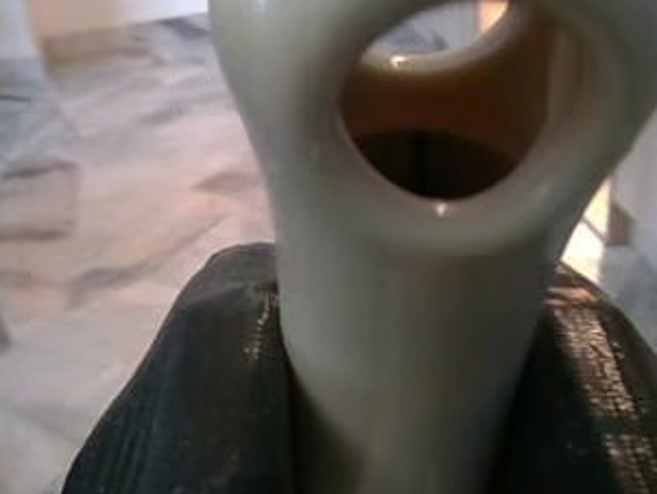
distance camera to the looped broom handle at pixel 446,110 (cm) = 6.5
the surface at 359,412 z-depth (cm) = 7.1
the surface at 439,293 camera distance (cm) = 6.1
the surface at 413,372 distance from lens (cm) = 6.7
